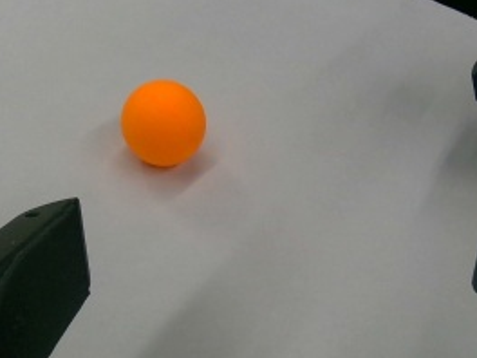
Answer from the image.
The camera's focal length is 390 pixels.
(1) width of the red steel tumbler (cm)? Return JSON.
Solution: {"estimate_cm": null}
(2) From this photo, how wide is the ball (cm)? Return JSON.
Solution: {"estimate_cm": 3.8}
